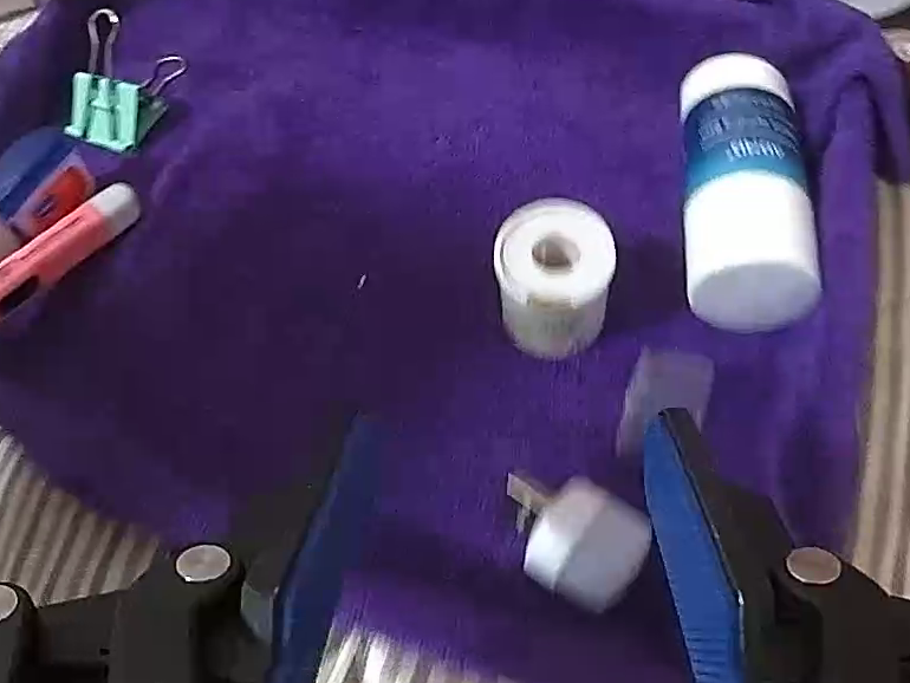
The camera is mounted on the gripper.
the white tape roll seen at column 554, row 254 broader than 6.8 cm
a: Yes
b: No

b

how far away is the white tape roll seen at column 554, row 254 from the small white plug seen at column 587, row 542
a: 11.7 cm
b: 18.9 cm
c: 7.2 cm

c

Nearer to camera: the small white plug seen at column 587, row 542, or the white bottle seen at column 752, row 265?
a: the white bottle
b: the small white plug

b

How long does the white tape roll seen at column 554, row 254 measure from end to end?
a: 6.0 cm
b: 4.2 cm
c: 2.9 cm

b

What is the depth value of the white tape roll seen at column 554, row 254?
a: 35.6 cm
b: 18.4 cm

b

